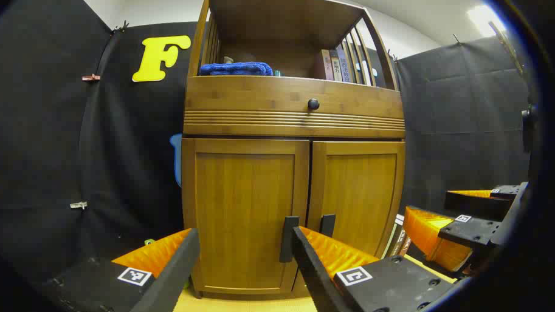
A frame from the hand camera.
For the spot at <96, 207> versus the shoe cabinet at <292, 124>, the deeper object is the spot at <96, 207>.
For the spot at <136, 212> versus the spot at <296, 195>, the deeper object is the spot at <136, 212>.
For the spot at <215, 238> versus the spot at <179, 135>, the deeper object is the spot at <179, 135>.
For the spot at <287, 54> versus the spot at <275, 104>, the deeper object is the spot at <287, 54>.
